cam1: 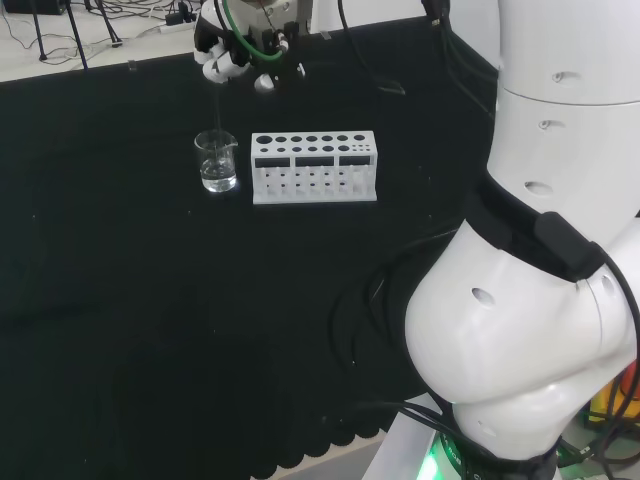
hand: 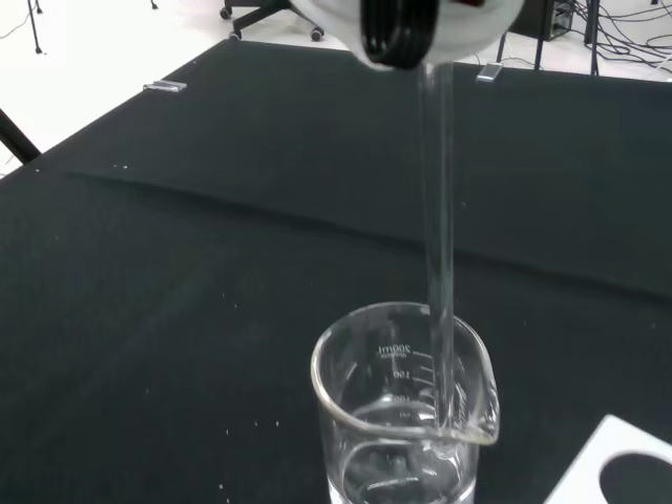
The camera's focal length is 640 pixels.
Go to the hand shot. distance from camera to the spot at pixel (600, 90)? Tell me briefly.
About 62.7 centimetres.
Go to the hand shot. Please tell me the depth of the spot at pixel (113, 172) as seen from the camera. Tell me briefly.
It's about 56.6 centimetres away.
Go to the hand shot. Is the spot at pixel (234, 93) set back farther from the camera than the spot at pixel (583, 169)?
Yes.
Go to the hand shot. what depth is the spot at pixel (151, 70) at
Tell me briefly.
I'd say 281.2 centimetres.
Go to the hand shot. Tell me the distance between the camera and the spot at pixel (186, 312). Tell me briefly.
I'd estimate 41.5 centimetres.
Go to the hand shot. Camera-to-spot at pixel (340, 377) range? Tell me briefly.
The camera is 26.2 centimetres from the spot at pixel (340, 377).
